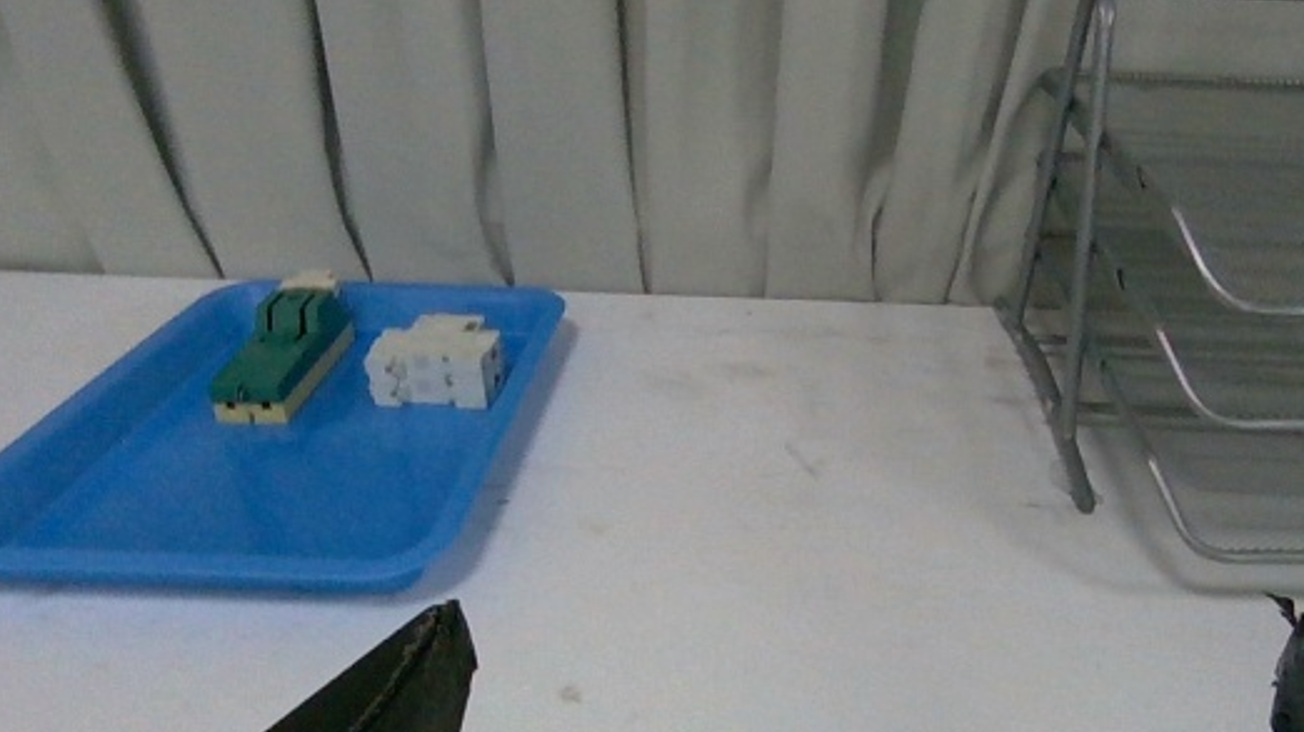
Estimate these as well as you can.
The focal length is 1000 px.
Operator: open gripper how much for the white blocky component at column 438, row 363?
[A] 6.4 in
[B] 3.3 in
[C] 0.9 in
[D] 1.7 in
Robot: B
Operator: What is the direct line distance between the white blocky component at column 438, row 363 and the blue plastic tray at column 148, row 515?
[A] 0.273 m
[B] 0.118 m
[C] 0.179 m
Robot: C
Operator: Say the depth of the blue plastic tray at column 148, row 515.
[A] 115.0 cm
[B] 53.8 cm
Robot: B
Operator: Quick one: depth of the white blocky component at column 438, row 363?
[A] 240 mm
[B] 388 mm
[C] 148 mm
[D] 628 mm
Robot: D
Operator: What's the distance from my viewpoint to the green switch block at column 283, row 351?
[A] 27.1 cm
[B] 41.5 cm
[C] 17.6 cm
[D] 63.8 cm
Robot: D
